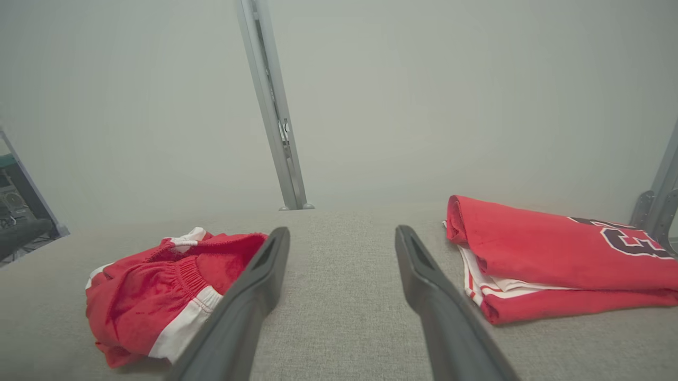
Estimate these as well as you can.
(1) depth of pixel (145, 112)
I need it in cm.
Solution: Around 74.0 cm.
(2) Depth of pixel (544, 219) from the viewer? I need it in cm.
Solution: Around 29.6 cm.
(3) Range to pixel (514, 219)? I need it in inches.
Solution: Around 11.8 in.
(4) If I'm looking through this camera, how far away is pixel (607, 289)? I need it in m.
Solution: Around 0.224 m.
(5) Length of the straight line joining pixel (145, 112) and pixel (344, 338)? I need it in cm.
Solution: Around 86.3 cm.
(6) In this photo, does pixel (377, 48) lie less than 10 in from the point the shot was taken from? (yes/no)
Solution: No.
